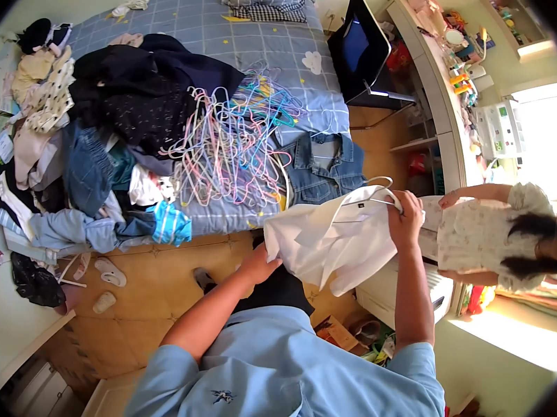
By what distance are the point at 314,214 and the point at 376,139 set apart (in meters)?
1.556

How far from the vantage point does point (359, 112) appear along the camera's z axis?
58.14 inches

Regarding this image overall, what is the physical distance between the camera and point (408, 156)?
5.329 feet

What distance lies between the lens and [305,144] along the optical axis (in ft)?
2.860

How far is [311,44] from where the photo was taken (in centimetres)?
89.8

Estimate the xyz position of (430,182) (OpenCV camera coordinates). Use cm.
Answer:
(138.0, -24.1, 157.2)

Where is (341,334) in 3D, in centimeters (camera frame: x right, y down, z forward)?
(45.0, 88.4, 127.3)

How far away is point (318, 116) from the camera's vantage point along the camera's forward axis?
91.2cm

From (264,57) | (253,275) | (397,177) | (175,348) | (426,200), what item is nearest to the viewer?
(175,348)

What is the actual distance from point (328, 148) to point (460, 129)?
873 mm

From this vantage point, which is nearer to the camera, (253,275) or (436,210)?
(253,275)

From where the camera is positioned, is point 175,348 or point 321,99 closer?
point 175,348

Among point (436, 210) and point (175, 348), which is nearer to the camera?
point (175, 348)

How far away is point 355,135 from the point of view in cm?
161.4

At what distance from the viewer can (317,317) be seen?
1.515 metres

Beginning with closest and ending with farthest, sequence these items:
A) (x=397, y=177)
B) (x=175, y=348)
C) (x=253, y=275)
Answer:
(x=175, y=348) → (x=253, y=275) → (x=397, y=177)

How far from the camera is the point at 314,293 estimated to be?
146.0cm

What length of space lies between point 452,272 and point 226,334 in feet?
3.673

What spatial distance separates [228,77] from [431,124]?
167.4 cm

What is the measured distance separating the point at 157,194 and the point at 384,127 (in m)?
1.731

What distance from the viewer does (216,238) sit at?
1.267m

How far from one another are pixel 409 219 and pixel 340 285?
619mm

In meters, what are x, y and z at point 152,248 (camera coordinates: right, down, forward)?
(-0.823, 0.264, 1.214)
